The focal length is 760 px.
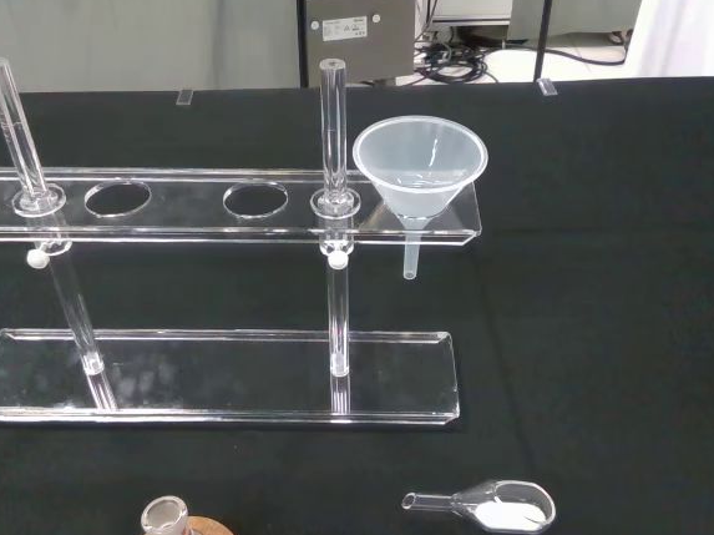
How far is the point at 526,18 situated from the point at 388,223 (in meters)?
2.155

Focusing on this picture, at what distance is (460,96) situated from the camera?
104.4 centimetres

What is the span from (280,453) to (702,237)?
502 millimetres

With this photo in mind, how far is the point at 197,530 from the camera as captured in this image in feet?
1.642

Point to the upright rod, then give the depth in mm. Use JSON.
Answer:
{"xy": [332, 135], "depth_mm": 498}

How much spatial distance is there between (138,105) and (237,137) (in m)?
0.161

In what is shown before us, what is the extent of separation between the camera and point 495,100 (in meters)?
1.035

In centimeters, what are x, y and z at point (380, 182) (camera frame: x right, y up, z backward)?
(1.5, 5.5, -49.0)

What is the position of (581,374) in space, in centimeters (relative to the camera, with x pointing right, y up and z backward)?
(19.2, -9.2, -65.7)

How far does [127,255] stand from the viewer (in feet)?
2.538

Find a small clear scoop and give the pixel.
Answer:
(494,506)

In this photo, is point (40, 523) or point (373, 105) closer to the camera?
point (40, 523)

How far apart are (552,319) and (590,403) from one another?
0.099m

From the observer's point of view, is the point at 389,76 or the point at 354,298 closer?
the point at 354,298

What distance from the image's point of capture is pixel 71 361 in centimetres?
66.1

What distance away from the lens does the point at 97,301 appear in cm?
72.2

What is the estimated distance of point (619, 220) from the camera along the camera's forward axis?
0.830 meters

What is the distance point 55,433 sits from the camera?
60.5cm

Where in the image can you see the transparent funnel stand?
(212, 373)

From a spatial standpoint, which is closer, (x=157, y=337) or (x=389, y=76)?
(x=157, y=337)
